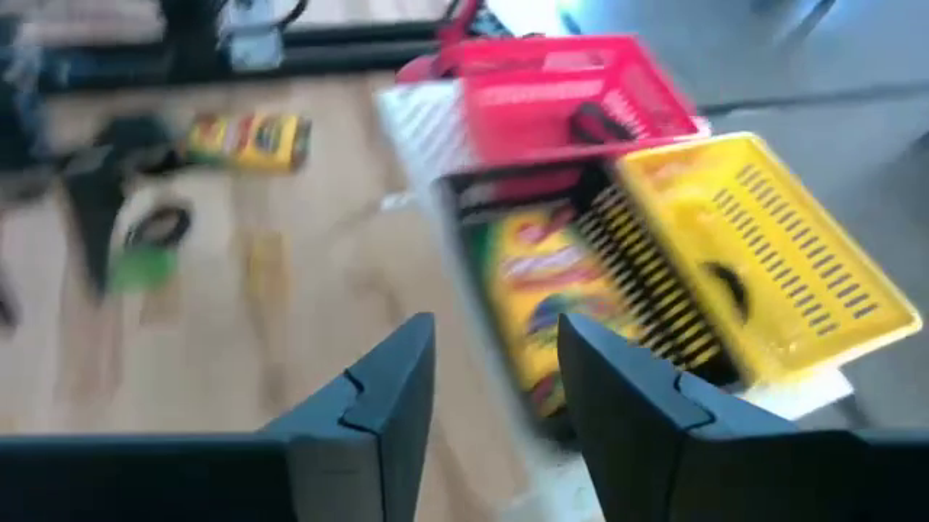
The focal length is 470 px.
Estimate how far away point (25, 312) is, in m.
0.366
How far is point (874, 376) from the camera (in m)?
1.389
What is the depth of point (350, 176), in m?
0.490
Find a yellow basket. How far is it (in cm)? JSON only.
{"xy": [804, 306], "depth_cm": 29.1}
